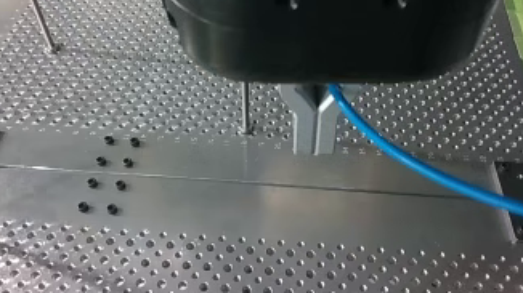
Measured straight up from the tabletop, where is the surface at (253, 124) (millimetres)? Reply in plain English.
Its height is 0 mm.

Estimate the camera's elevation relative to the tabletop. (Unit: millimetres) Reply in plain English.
The camera is at 455 mm.

